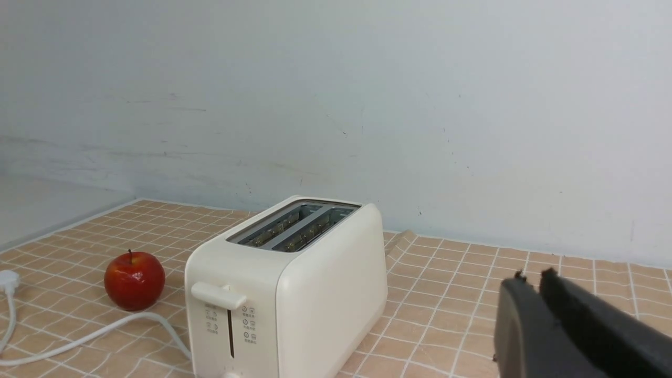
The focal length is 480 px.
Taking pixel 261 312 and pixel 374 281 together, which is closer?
pixel 261 312

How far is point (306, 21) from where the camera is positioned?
88.6 centimetres

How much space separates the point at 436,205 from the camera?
88.5 centimetres

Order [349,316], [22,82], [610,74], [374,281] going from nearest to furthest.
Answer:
1. [349,316]
2. [374,281]
3. [610,74]
4. [22,82]

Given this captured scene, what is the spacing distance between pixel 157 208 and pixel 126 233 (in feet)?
0.472

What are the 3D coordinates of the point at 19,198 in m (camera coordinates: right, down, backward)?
(-0.850, 0.002, -1.243)

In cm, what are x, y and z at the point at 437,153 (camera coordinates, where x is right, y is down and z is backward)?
(16.4, -7.9, -85.4)

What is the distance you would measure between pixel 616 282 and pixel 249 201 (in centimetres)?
73.8

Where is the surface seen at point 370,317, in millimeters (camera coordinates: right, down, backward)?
(29, 142, -562)

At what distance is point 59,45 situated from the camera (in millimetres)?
1203

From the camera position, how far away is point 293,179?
101.4 cm

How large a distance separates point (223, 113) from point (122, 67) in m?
0.303

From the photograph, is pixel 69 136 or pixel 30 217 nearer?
pixel 30 217

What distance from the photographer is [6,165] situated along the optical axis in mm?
1477

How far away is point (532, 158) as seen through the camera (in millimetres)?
784

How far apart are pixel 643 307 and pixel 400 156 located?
0.447 meters

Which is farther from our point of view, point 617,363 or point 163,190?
point 163,190

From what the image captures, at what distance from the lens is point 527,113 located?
768mm

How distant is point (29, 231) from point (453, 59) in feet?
3.016

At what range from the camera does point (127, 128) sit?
1.188 metres

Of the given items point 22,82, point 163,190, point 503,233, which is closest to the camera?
point 503,233

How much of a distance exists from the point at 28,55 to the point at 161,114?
472mm

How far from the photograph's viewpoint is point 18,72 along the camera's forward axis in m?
1.310
